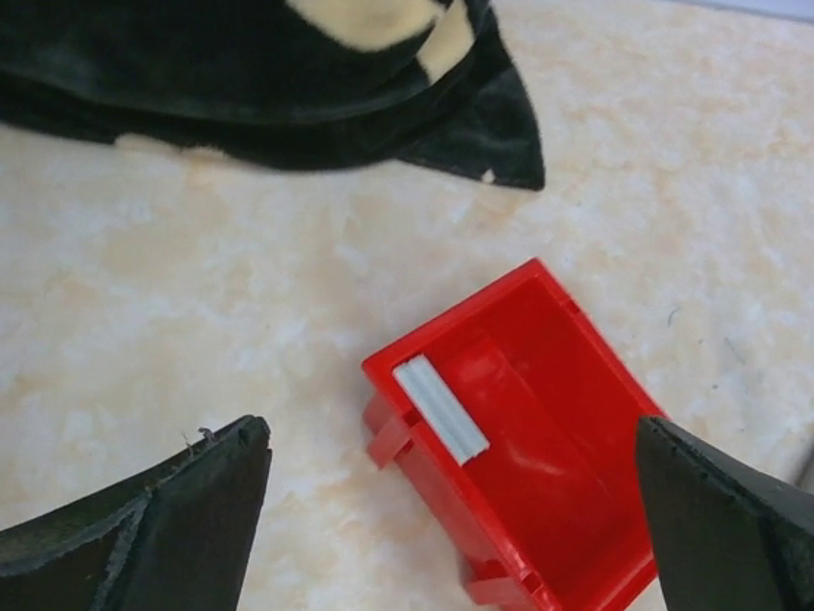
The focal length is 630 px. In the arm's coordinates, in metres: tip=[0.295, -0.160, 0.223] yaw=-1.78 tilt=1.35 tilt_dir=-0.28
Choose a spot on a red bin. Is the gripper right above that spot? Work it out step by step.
Red bin: at (523, 483)
Going straight down, the gripper lands at: (337, 562)
Error right in the image ≈ 0.105 m
Error up in the image ≈ 0.049 m
Image right, in the arm's axes = (cos(yaw), sin(yaw)) = (cos(-1.78), sin(-1.78)) = (-0.208, -0.978)
Image up, in the arm's axes = (-sin(yaw), cos(yaw)) = (0.978, -0.208)
Move = error right × image right + error up × image up = 0.105 × (-0.208, -0.978) + 0.049 × (0.978, -0.208) = (0.026, -0.113) m
Target = tip + move = (0.295, -0.160) + (0.026, -0.113) = (0.321, -0.273) m
Length of the move = √(0.026² + (-0.113)²) = 0.116 m
Lined up (within 0.02 m)? 0.116 ≥ 0.02, so no
